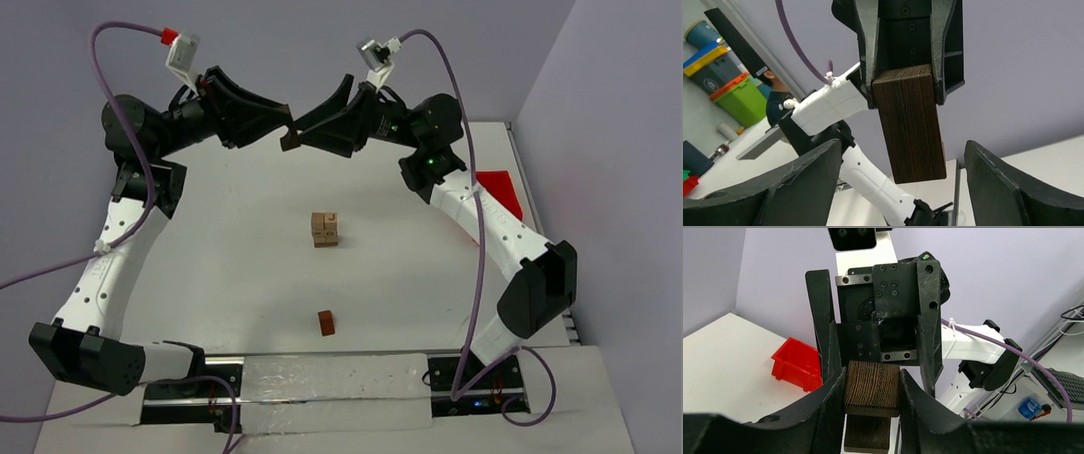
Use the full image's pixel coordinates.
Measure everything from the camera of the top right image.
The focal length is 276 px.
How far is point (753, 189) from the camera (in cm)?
8.1
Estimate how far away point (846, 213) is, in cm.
96.8
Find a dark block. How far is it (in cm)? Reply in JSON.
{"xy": [909, 123], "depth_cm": 14.2}
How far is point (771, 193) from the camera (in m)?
0.077
